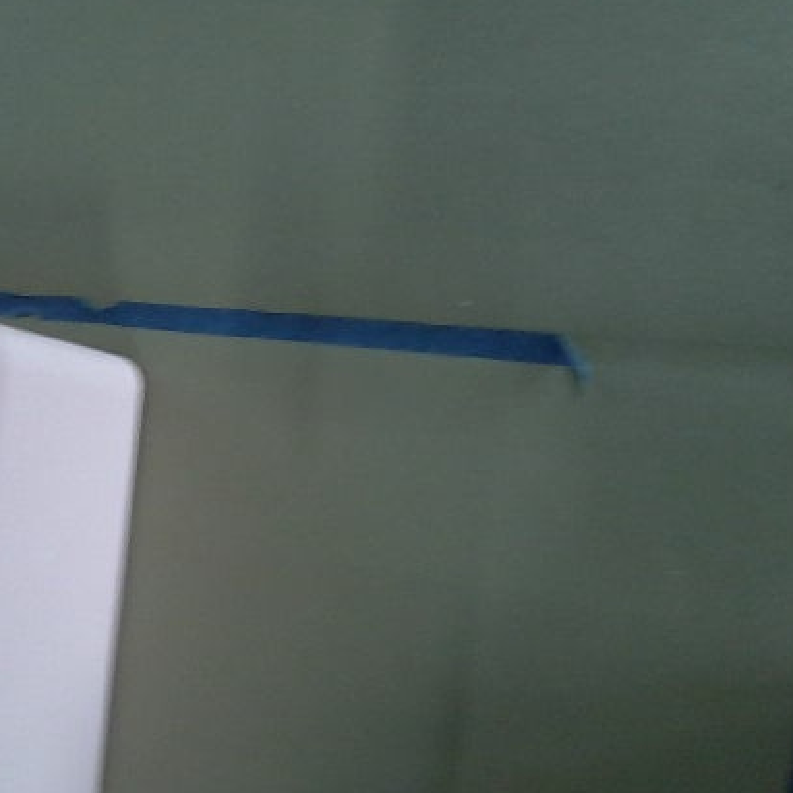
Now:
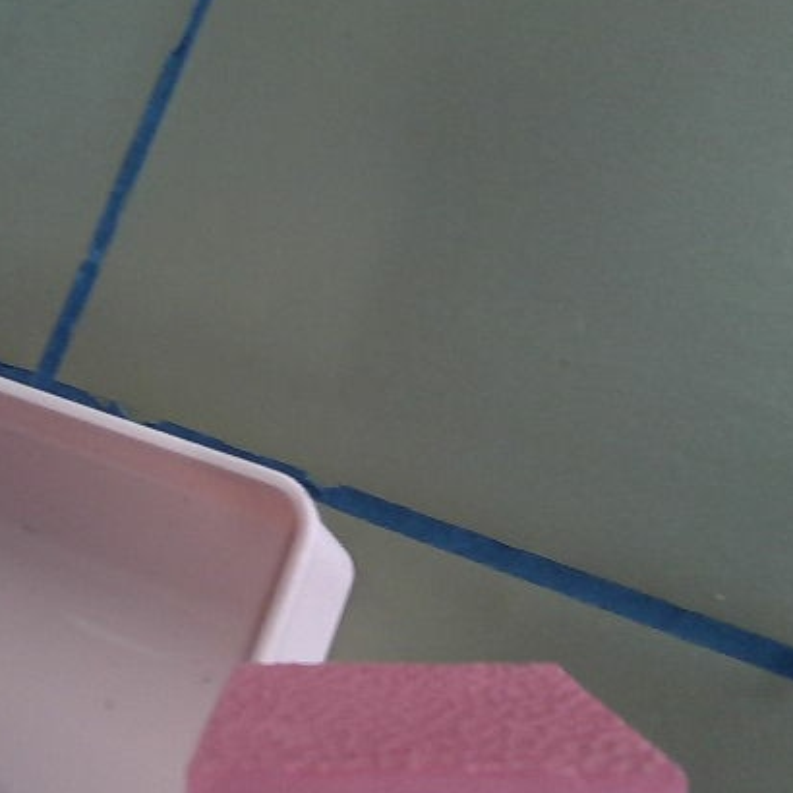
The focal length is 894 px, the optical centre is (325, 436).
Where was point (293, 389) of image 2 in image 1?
[55, 224]
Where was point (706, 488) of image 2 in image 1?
[434, 201]
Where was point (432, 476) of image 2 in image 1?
[191, 268]
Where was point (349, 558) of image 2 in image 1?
[128, 365]
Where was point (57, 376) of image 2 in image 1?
out of view
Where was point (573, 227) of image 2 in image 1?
out of view
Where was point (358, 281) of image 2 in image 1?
[86, 98]
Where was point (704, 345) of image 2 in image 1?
[407, 56]
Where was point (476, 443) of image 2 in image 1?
[223, 224]
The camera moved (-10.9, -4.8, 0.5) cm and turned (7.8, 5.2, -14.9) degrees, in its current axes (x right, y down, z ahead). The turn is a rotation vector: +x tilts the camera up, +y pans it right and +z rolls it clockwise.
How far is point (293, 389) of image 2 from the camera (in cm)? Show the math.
Same point in image 1: (55, 224)
Lens distortion: small
Without the rotation = (55, 224) rotated by (-7.8, -5.2, 14.9) degrees = (22, 272)
Parallax in x = 22 - 293 = -271 px
Pixels from centre = 22 - 325 = -303 px
Depth = (focal length * move right - pixels from centre * move ahead) / parallax = (894 * (-10.9) - (-303) * 0.5) / (-271) = (-9744.6 - (-151.5)) / (-271) = -9593.1 / (-271) = 35.4 cm
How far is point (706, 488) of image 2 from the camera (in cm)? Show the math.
Same point in image 1: (434, 201)
Lens distortion: small
Without the rotation = (434, 201) rotated by (-7.8, -5.2, 14.9) degrees = (391, 352)
Parallax in x = 391 - 706 = -315 px
Pixels from centre = 391 - 325 = 66 px
Depth = (focal length * move right - pixels from centre * move ahead) / parallax = (894 * (-10.9) - 66 * 0.5) / (-315) = (-9744.6 - 33) / (-315) = -9777.6 / (-315) = 31.0 cm
